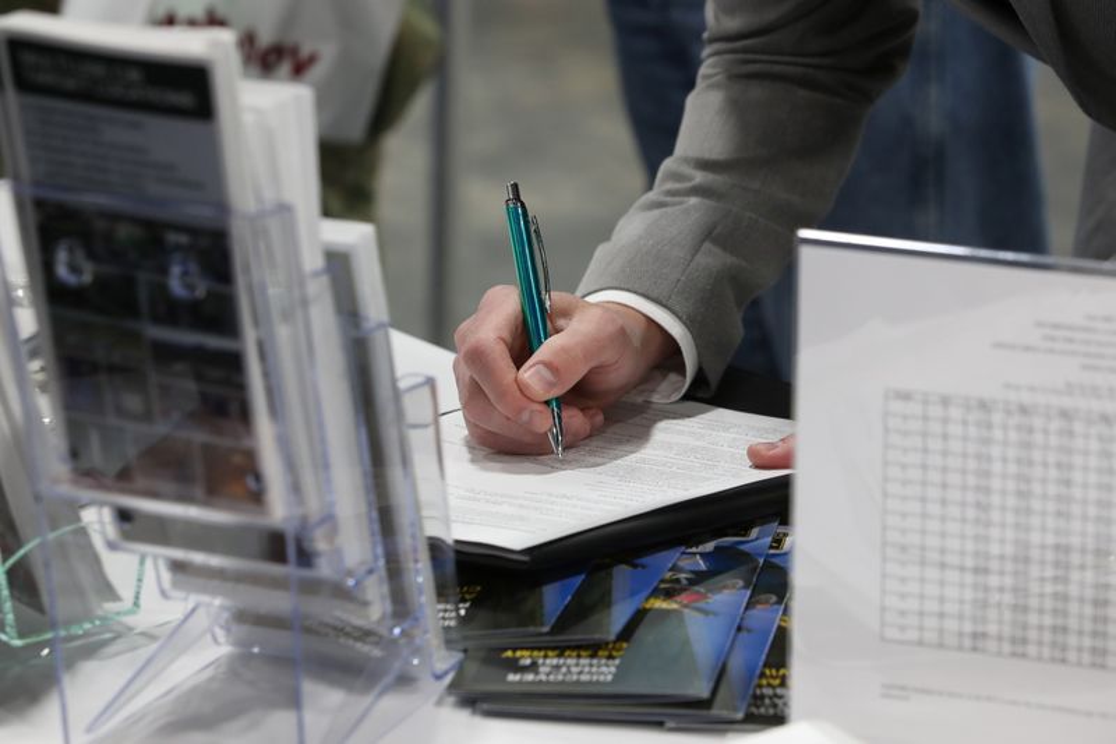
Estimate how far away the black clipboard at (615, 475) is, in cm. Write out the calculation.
Endpoints: (448, 494), (791, 473)
Physical span ≈ 16.3 cm
Span in the image = √((791 - 448)² + (494 - 473)²) = 344 px
Focal length ≈ 2700 px
Depth = focal length · physical span / span in the image = 2700 · 16.3 / 344 = 127.9 cm
